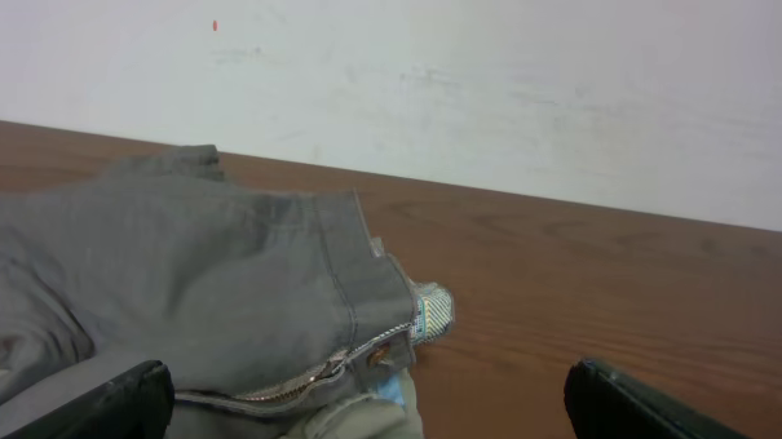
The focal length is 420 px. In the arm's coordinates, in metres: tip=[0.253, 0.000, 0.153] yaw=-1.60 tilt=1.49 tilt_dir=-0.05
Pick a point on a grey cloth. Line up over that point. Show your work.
Grey cloth: pixel (157, 264)
Where the gripper would land: below the picture
Error right in the picture ~ -0.124 m
Error up in the picture ~ 0.161 m
Picture right, in the arm's axes = (cos(yaw), sin(yaw)) = (cos(-1.60), sin(-1.60)) = (-0.029, -1.000)
Picture up, in the arm's axes = (-sin(yaw), cos(yaw)) = (1.000, -0.029)
Move = error right * picture right + error up * picture up = -0.124 * (-0.029, -1.000) + 0.161 * (1.000, -0.029) = (0.165, 0.119) m
New position = tip + move = (0.253, 0.000) + (0.165, 0.119) = (0.418, 0.119) m
Length of the move = sqrt(0.165**2 + 0.119**2) = 0.203 m
Already lined up (within 0.02 m)? 0.203 >= 0.02, so no
